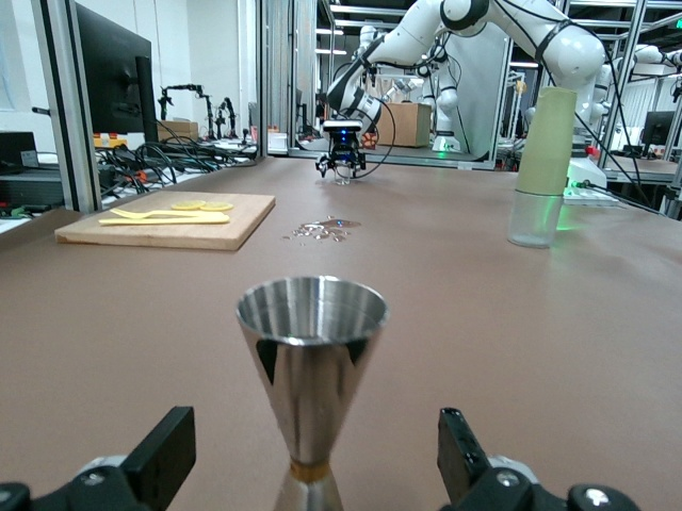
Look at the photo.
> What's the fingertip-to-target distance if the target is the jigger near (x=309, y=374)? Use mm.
58
